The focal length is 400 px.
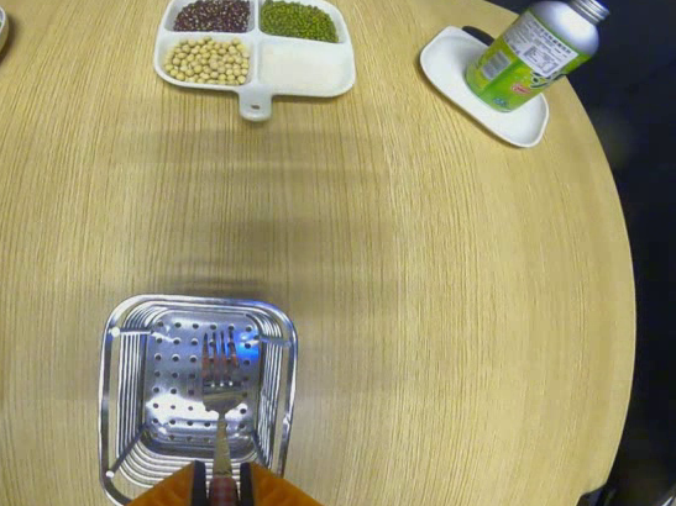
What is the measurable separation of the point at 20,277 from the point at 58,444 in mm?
136

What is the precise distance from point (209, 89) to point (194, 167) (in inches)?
3.11

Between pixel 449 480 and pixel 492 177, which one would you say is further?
pixel 492 177

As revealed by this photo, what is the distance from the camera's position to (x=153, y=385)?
20.6 centimetres

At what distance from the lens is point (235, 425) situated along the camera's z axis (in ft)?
0.72

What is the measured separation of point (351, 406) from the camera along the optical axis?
24.7 cm

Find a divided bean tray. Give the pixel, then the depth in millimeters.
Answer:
(252, 43), 279 millimeters

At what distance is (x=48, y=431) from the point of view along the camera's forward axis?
188 mm

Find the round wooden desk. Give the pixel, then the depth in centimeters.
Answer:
(410, 315), 27.1 centimeters

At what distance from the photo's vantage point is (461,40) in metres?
0.36

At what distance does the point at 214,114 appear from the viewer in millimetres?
270

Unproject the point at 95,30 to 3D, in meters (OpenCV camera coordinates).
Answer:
(-0.192, -0.247, 0.268)

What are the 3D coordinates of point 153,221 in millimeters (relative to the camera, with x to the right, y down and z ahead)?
(-116, -26, 241)

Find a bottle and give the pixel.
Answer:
(535, 51)

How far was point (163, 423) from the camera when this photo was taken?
20.3 centimetres

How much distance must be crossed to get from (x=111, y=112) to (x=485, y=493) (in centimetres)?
44.7

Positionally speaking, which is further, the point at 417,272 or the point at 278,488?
the point at 417,272

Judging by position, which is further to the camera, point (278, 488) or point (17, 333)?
point (17, 333)

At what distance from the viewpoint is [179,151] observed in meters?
0.26

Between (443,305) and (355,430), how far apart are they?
11.4 cm

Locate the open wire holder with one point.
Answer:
(187,395)
